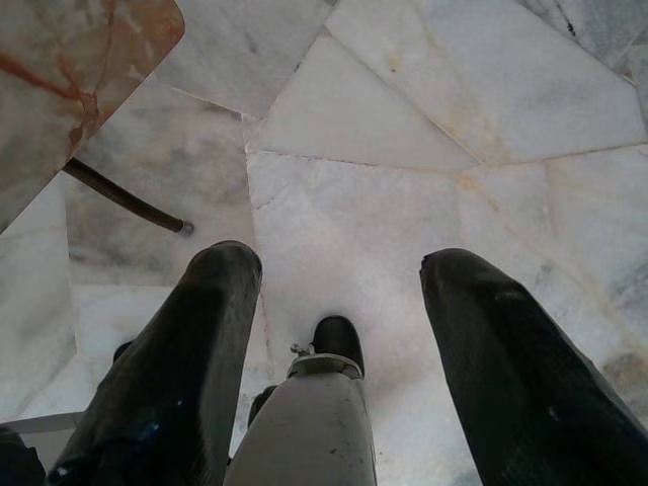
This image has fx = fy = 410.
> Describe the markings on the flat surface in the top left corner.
It has reddish-brown, branching vein-like streaks.
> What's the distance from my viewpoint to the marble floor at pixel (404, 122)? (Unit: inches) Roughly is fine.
26
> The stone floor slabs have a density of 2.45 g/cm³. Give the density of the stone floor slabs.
2.45 g/cm³
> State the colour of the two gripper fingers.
The two gripper fingers are black.
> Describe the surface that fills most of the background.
It is a floor of pale, irregularly shaped stone slabs that look like marble.
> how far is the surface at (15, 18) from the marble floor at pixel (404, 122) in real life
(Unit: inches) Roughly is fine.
20
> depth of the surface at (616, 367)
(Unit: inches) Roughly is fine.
24
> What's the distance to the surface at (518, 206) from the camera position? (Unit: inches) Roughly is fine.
25
